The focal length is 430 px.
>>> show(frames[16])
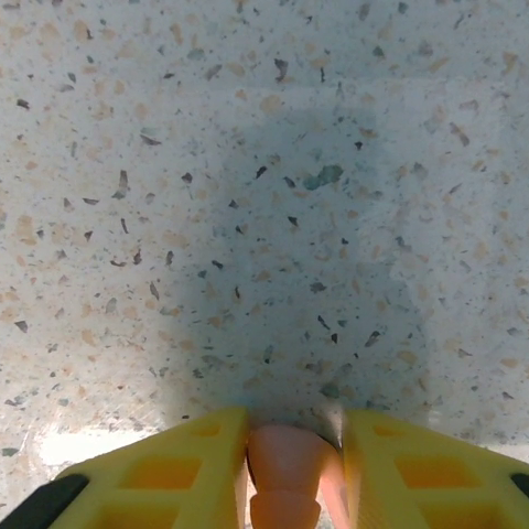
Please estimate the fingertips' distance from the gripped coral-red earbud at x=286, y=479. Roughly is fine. 0.01 metres
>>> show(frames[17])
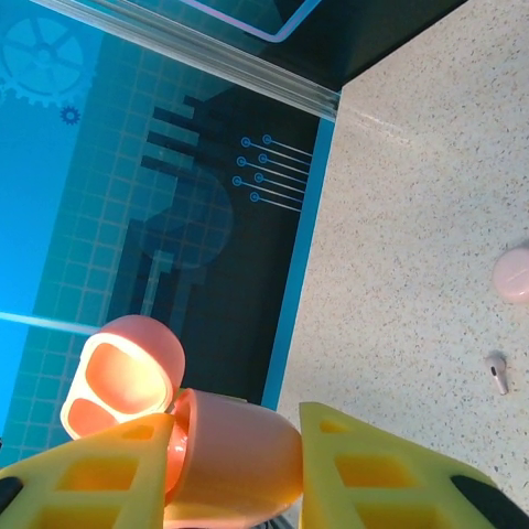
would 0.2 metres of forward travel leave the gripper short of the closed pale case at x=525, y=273 Yep
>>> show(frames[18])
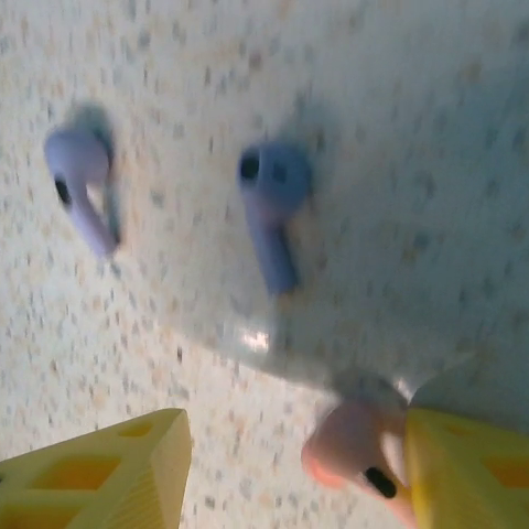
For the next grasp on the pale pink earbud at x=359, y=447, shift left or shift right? Right
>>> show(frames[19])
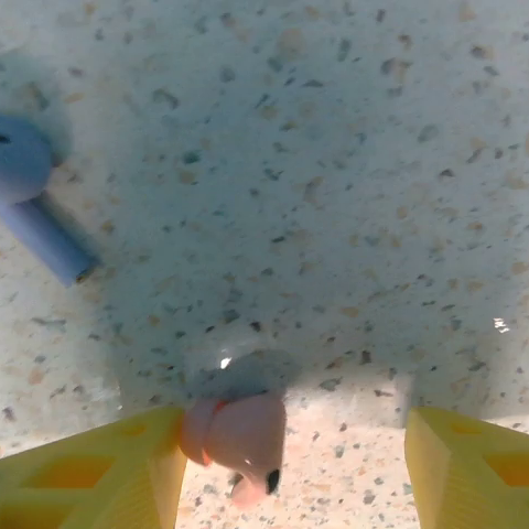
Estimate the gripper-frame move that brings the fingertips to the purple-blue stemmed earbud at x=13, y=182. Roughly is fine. Left: 0.05 metres, up: 0.05 metres, back: 0.00 metres
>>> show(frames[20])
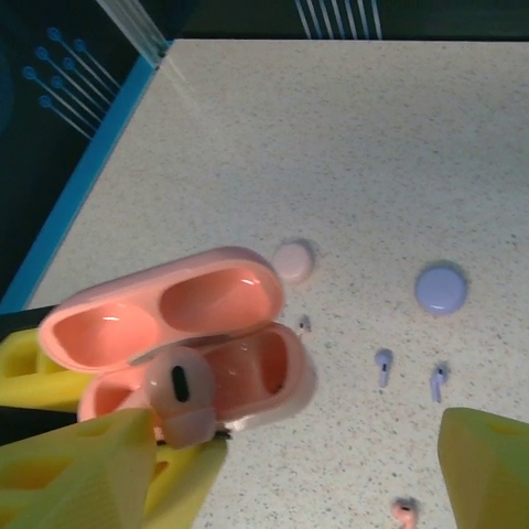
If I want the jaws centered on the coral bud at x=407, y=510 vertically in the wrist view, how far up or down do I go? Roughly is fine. Down: 0.28 metres
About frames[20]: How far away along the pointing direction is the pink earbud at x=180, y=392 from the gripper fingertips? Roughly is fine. 0.01 metres
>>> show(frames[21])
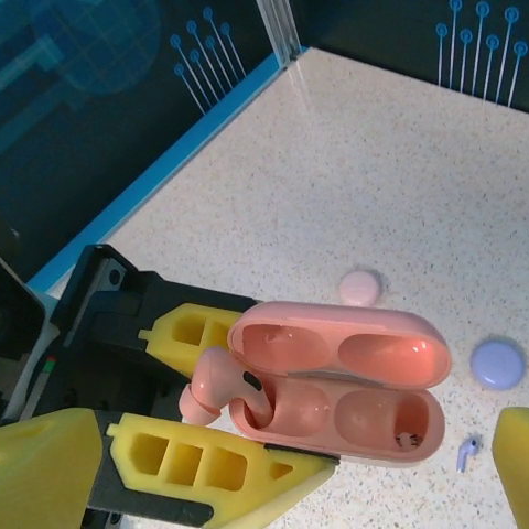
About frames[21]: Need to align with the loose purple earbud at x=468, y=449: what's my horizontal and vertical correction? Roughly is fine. Right: 0.17 metres, down: 0.26 metres
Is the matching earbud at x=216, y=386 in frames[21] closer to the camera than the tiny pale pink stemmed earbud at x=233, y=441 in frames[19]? Nope
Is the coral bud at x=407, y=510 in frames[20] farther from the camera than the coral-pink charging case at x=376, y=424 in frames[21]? Yep
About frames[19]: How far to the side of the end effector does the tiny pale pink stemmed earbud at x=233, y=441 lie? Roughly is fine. Left: 0.01 metres
